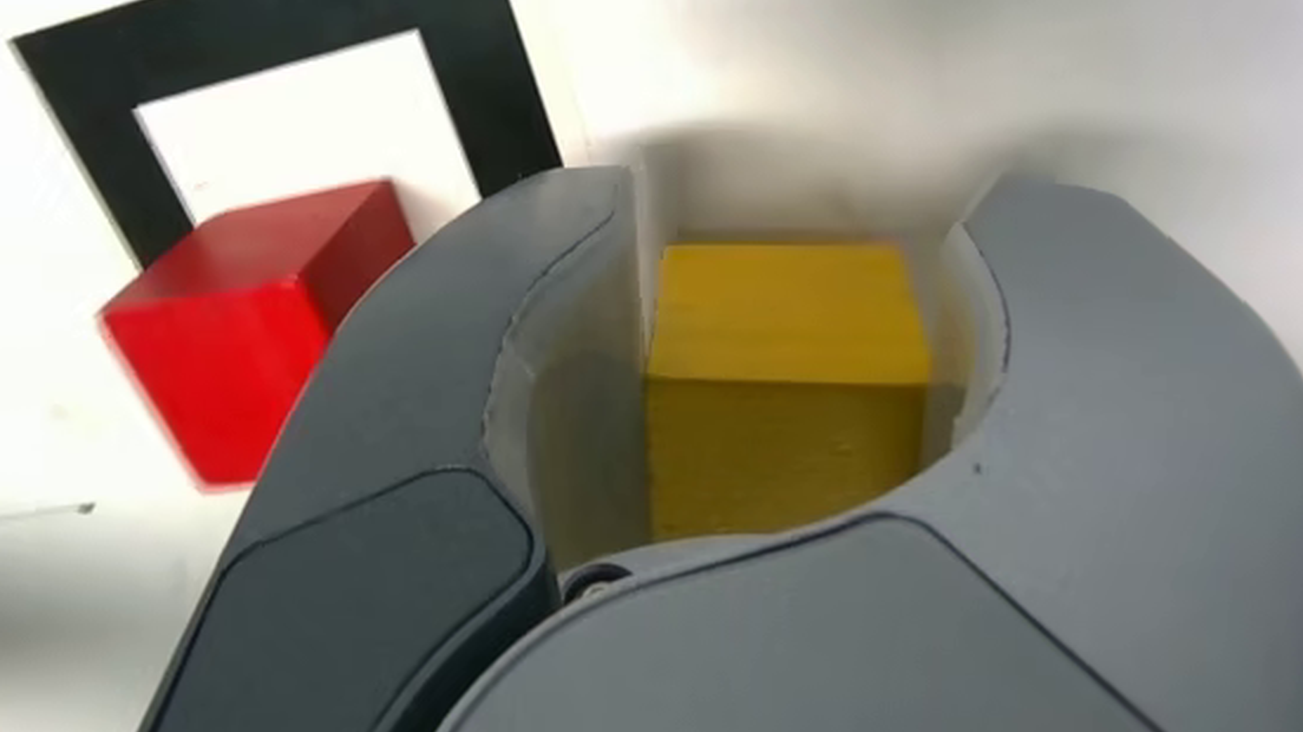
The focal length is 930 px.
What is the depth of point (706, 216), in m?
0.178
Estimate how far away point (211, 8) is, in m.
0.169
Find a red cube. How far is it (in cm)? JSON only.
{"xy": [223, 329], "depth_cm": 15.2}
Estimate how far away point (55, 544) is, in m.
0.243
